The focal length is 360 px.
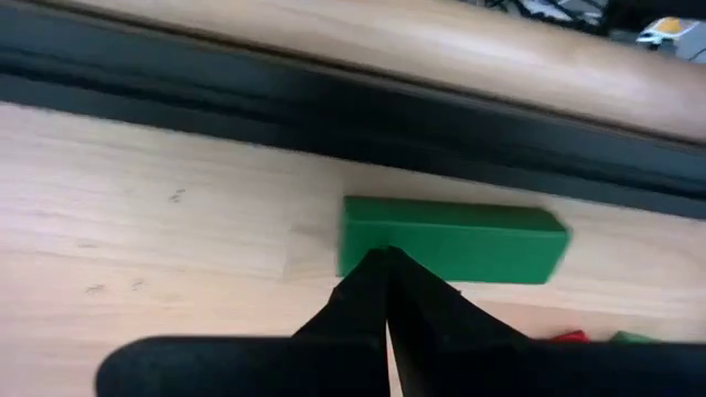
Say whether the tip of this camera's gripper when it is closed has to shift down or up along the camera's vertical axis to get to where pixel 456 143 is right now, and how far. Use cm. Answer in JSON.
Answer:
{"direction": "up", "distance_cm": 3.2}

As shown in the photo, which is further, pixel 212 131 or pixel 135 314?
pixel 135 314

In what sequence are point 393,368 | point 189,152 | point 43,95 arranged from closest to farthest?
point 43,95 → point 189,152 → point 393,368

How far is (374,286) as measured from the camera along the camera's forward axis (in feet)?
0.254

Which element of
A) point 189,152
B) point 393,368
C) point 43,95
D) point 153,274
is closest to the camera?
point 43,95

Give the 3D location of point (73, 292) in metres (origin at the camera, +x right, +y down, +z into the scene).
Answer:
(-0.104, 0.034, 0.130)

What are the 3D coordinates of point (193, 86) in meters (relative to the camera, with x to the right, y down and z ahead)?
(-0.034, -0.024, 0.076)

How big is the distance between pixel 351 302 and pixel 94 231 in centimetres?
9.7

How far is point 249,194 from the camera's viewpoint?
0.367 feet

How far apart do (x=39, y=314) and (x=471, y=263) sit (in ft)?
0.533

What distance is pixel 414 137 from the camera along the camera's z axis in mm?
87

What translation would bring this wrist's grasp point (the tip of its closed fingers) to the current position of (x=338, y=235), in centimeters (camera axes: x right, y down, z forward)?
(-1.6, -0.6, 1.5)

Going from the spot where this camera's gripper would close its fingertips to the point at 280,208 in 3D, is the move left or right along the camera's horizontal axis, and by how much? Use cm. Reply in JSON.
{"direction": "left", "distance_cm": 3.4}

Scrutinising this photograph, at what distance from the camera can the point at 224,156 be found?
104mm

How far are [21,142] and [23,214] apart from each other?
2.7 cm

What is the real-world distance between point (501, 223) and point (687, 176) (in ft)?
0.165

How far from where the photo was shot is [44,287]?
128mm

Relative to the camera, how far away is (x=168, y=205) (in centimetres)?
11.2

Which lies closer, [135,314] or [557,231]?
[557,231]

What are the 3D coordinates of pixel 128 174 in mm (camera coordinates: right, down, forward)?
(-67, -8, 105)

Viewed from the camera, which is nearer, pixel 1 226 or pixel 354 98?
pixel 354 98

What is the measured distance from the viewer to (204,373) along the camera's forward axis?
3.5cm

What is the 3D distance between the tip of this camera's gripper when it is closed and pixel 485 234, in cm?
3.3

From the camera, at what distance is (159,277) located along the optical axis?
0.423 feet

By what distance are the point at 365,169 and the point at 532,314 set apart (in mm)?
107

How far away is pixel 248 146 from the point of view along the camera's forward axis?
0.337 ft

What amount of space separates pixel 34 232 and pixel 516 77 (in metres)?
0.156
